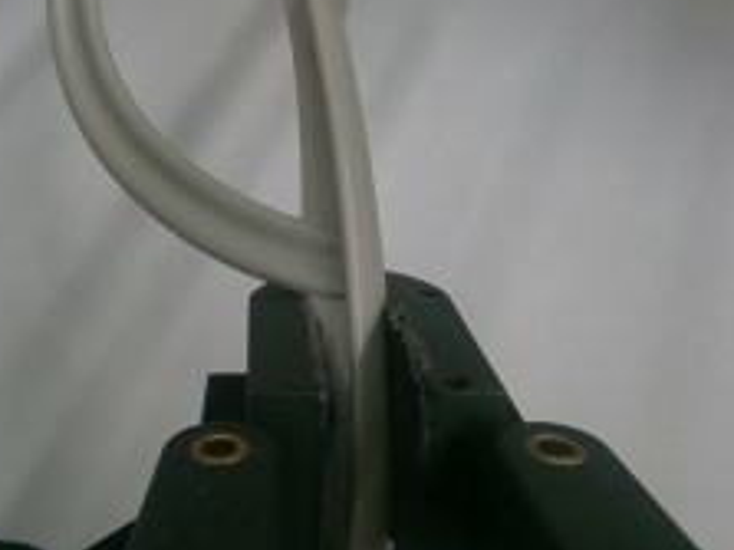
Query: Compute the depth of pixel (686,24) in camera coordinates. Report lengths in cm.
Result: 28.5cm
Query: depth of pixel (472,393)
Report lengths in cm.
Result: 7.6cm
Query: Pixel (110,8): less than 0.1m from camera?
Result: no
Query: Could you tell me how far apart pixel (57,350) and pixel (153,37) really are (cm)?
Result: 11.4cm
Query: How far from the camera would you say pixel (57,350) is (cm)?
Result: 17.5cm
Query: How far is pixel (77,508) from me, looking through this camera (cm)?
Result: 15.9cm
